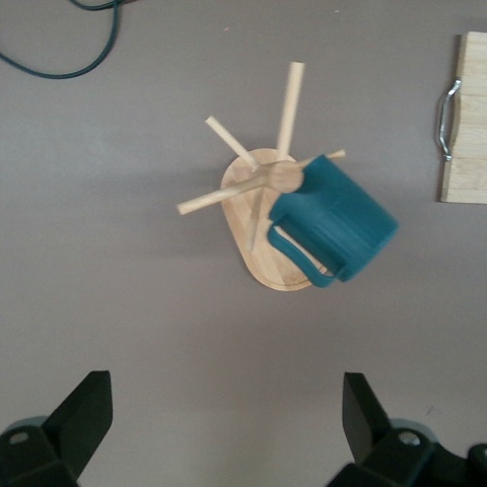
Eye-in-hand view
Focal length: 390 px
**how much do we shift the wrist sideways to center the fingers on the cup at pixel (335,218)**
8.0 centimeters right

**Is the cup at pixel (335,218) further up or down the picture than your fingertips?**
up

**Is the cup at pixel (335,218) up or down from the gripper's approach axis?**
up

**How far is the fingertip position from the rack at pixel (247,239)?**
42.5 centimeters

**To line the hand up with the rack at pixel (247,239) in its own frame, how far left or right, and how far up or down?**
0.2 centimeters right, 3.7 centimeters up

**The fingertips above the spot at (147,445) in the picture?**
yes

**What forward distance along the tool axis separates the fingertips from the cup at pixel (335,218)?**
17.5 centimeters

